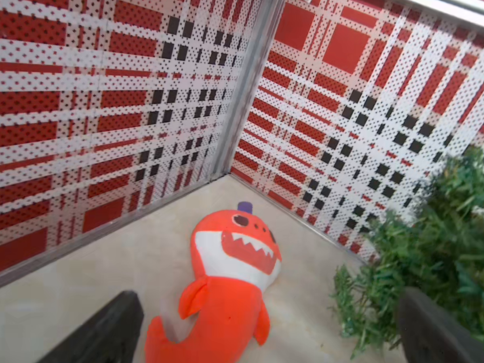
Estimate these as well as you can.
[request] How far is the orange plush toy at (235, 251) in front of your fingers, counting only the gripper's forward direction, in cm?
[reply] 17.6 cm
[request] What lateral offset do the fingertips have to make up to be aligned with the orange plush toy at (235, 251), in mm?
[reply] 38 mm left
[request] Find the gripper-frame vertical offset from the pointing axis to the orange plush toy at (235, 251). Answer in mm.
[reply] 158 mm down
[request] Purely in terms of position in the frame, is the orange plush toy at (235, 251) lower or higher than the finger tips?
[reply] higher
